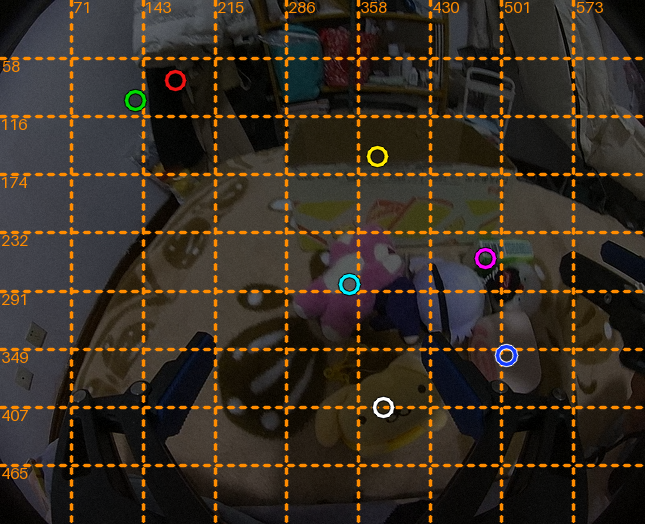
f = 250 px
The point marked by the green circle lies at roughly 683 mm from the camera.
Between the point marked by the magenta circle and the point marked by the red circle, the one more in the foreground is the point marked by the magenta circle.
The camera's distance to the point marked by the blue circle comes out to 146 mm.
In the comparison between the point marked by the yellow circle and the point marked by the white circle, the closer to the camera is the point marked by the white circle.
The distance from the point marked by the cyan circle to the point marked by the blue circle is 152 mm.
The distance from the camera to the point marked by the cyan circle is 216 mm.
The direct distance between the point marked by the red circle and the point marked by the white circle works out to 1069 mm.
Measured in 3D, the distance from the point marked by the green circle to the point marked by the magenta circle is 1288 mm.
